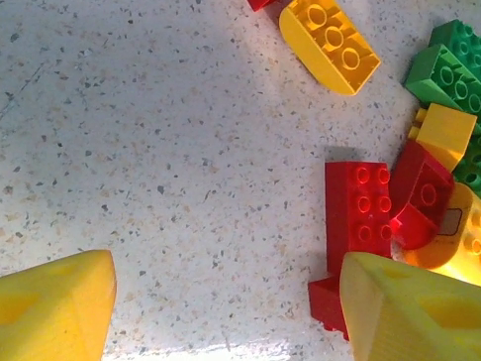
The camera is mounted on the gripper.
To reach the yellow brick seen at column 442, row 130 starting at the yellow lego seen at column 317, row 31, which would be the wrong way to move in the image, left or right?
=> left
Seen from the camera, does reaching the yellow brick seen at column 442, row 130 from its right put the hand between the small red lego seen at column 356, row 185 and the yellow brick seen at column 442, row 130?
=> no
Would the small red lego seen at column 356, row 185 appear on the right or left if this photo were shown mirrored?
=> left
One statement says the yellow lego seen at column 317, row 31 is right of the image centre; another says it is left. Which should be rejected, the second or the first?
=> the second
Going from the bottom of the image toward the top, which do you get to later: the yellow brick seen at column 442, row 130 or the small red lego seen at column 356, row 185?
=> the yellow brick
